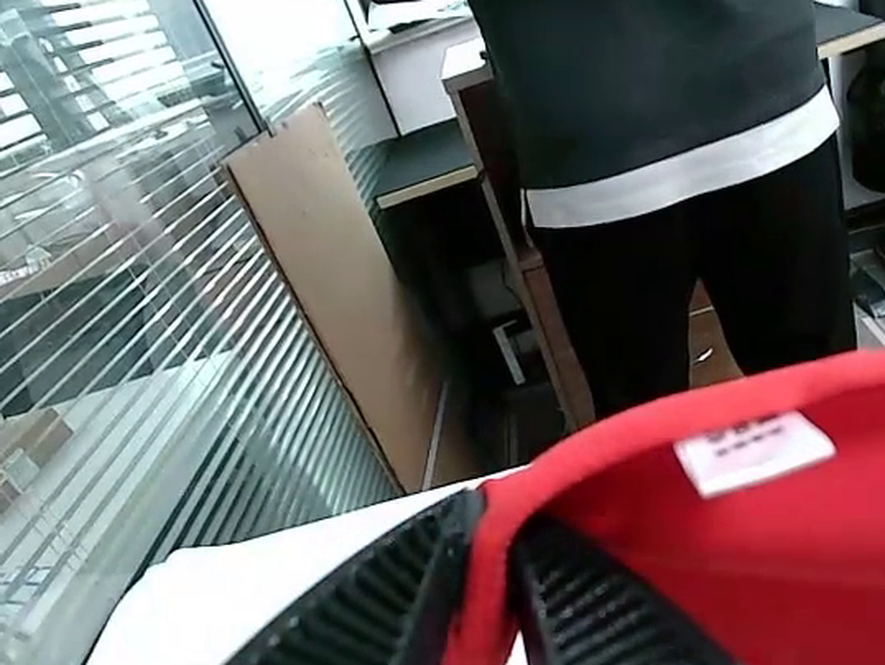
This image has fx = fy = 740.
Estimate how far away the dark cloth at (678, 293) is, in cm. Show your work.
Physical span ≈ 33.9 cm
Opposite edges: (568, 327), (847, 242)
Span in pixels = sqrt((847 - 568)^2 + (327 - 242)^2) = 292 px
Distance from the camera = focal length * physical span / span in pixels = 740 * 33.9 / 292 = 85.9 cm
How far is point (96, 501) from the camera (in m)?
0.80
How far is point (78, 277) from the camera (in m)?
0.86
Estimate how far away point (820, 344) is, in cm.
92.7
